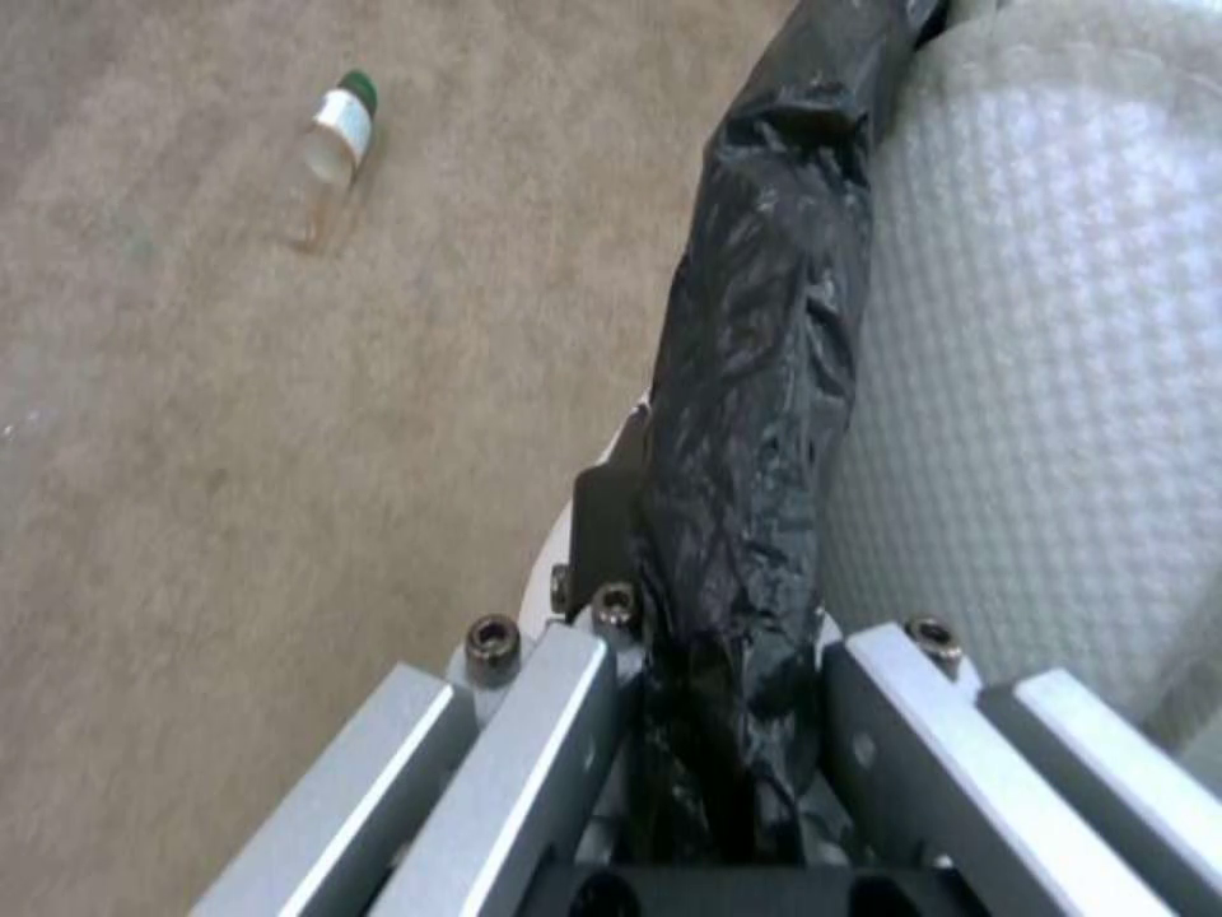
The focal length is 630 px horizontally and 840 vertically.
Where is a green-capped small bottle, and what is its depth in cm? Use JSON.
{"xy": [332, 148], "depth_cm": 58.8}
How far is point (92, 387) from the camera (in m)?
0.472
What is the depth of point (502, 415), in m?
0.555
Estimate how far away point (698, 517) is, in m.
0.095
